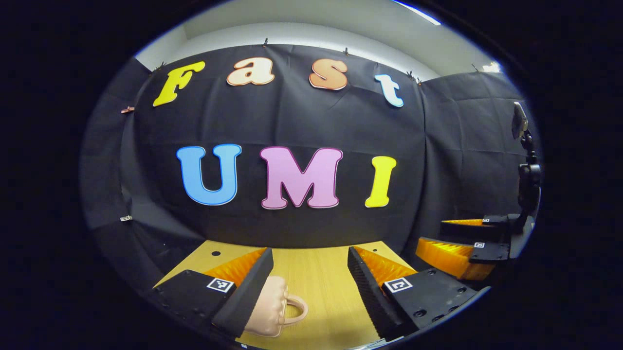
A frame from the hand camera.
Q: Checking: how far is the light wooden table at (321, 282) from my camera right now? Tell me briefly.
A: The depth is 545 mm.
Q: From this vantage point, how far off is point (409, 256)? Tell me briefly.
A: 756 mm, roughly.
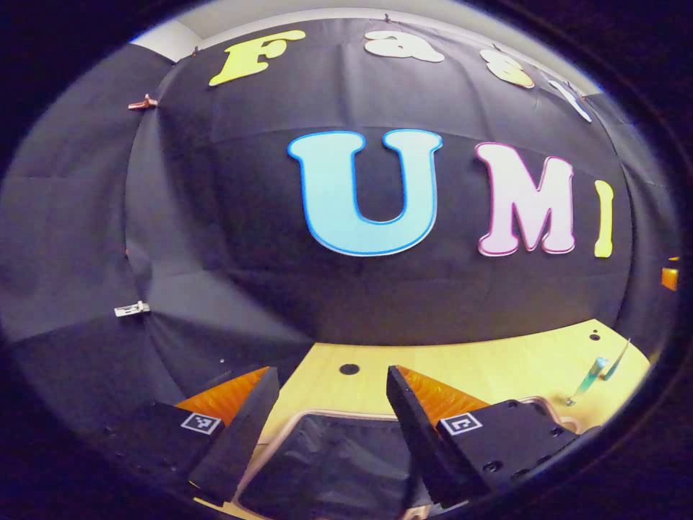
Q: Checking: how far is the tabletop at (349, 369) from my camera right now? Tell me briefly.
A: The depth is 527 mm.
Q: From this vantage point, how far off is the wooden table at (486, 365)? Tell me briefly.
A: 464 mm, roughly.
